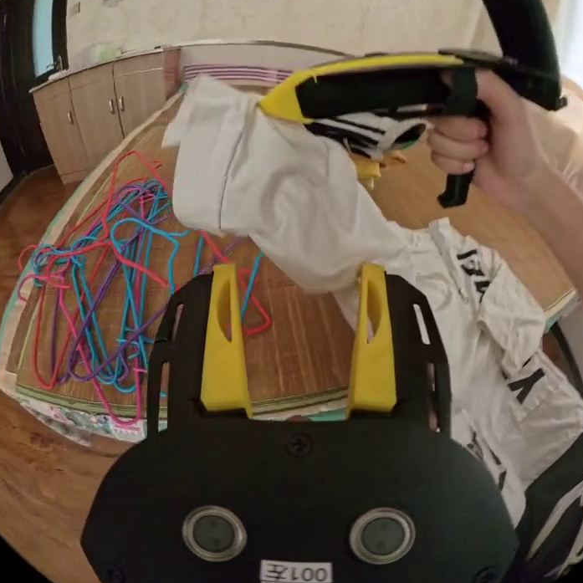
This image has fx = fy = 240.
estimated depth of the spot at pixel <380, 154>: 14.8 inches
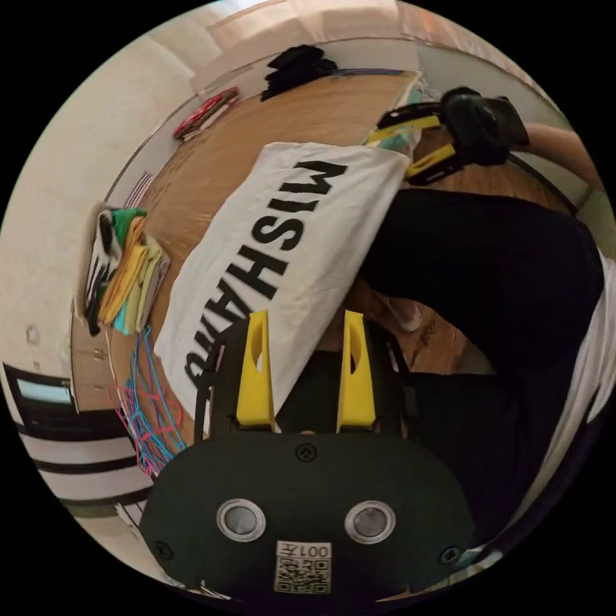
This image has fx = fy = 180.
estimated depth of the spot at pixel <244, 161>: 15.6 inches
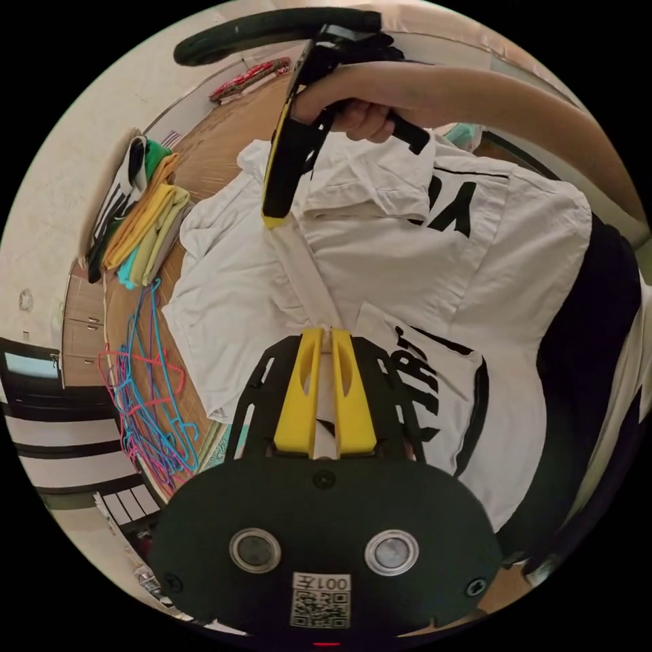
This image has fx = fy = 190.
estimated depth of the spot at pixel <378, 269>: 8.2 inches
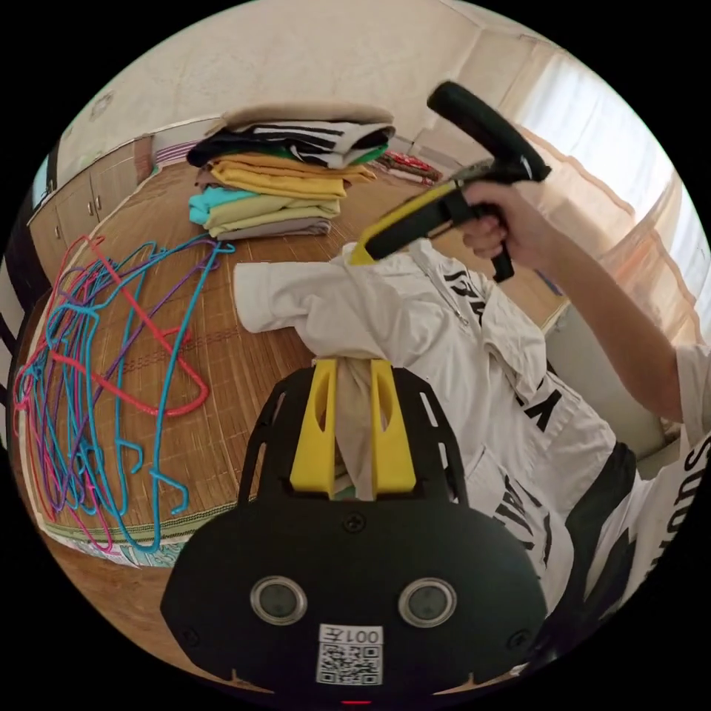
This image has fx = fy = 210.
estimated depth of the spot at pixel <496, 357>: 11.8 inches
